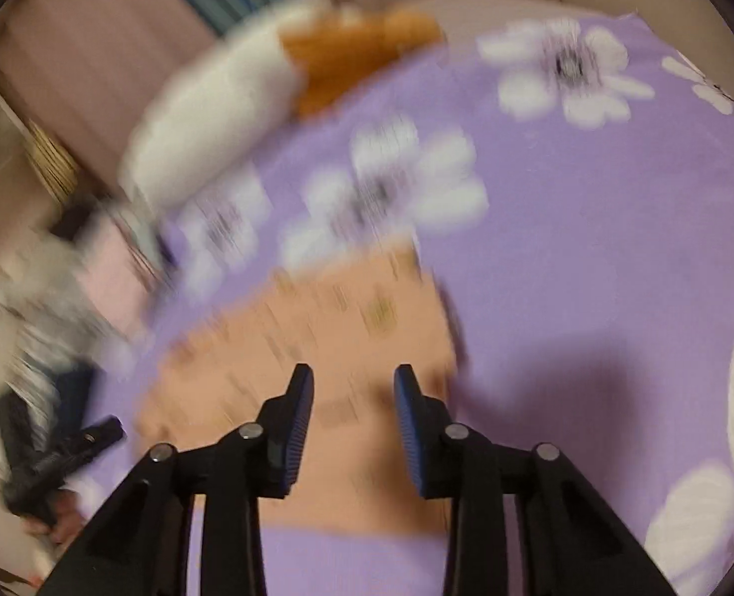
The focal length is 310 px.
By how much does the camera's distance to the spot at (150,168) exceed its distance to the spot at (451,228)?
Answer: 16.9 centimetres
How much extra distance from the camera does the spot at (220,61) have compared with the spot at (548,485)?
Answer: 26.2 centimetres
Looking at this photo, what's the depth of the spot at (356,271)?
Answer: 25.5 centimetres
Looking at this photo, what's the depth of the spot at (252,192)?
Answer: 43.6 centimetres
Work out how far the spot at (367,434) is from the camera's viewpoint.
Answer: 17.7 centimetres
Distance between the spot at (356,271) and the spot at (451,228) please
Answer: 8.6 centimetres
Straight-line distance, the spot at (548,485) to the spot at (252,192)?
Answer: 48.9 centimetres
